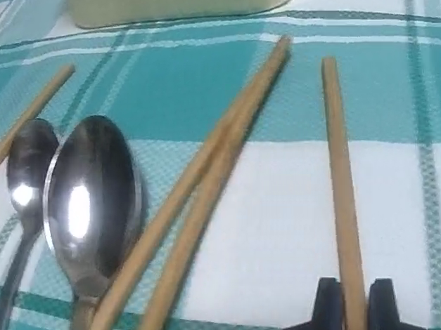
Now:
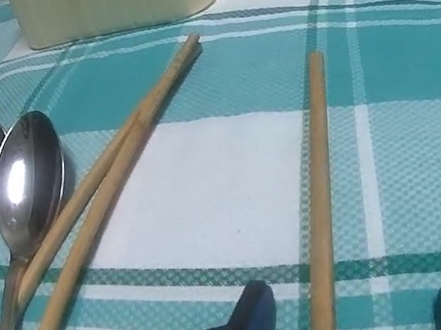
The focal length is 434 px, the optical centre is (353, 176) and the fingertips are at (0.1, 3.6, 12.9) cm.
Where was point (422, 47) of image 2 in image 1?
out of view
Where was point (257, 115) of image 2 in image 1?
[365, 144]
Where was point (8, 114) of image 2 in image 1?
[55, 104]
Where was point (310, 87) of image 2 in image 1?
[422, 116]
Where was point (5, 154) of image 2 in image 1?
[64, 167]
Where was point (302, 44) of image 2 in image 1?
[405, 61]
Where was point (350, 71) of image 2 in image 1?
out of view
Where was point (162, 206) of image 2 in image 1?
[263, 248]
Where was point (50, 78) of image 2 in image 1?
[105, 67]
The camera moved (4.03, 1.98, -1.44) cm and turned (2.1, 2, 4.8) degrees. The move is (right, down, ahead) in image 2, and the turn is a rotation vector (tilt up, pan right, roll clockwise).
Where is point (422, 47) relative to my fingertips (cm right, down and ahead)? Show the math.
Match in image 1: out of view, so can't triangulate
Depth by eye: about 21.4 cm
Right of the camera: about 3.6 cm
Down from the camera: about -6.7 cm
From the fingertips = (right, down, depth) - fingertips = (3.6, -6.7, 21.4) - (0.1, 3.6, 12.9) = (3.5, -10.3, 8.5) cm
Between the fingers? no
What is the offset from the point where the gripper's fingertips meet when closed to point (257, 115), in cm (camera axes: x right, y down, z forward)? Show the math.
Match in image 1: (365, 144)
Lens distortion: small
With the camera's turn undone = (365, 144) rotated by (-2.1, -2, -4.8) degrees = (348, 160)
Disparity in x = 348 - 257 = 91 px
Pixels from centre = 348 - 353 = -5 px
Depth = (focal length * move right - pixels from centre * move ahead) / disparity = (434 * 4.03 - (-5) * (-1.44)) / 91 = (1749.02 - 7.2) / 91 = 1741.82 / 91 = 19.1 cm
Right of the camera = (x - centre x) * depth / focal length = (257 - 353) * 19.1 / 434 = -4.2 cm
Down from the camera = (y - centre y) * depth / focal length = (115 - 176) * 19.1 / 434 = -2.7 cm
From the fingertips = (right, down, depth) - fingertips = (-4.2, -2.7, 19.1) - (0.1, 3.6, 12.9) = (-4.3, -6.3, 6.2) cm
Between the fingers? no
